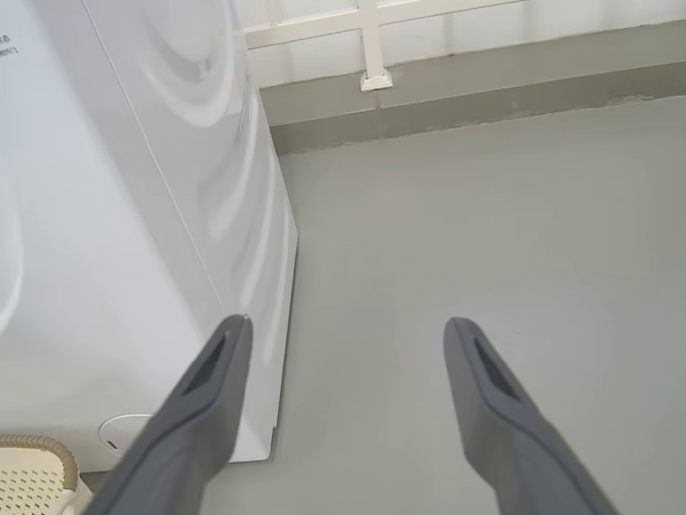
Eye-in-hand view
The 3D distance between the point at <386, 367> and the point at <144, 378> comes to 0.279 m.
The distance between the lens and the point at <386, 367> is 0.576 m.
The camera's distance to the point at <58, 284> comes out to 0.338 m.
Given the point at <156, 280> and the point at <73, 26>, the farther one from the lens is the point at <156, 280>.
The range from the camera to the point at <144, 378> is 0.407 m.
The 3D distance between the point at <58, 284> and the point at <93, 311> comes to 0.032 m.
